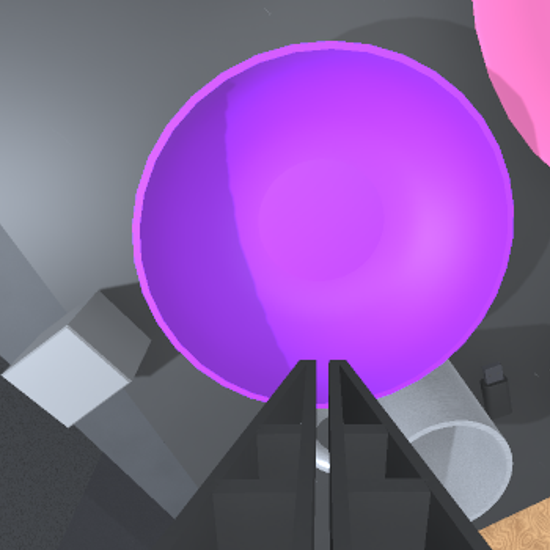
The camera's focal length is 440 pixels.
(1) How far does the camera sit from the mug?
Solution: approximately 26.4 cm
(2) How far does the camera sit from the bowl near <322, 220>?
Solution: approximately 24.3 cm
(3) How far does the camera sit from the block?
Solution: approximately 20.8 cm
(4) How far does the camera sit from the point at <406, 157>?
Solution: approximately 23.3 cm
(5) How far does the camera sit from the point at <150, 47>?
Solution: approximately 20.9 cm
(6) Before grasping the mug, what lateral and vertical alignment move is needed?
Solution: right 7.6 cm, down 14.3 cm
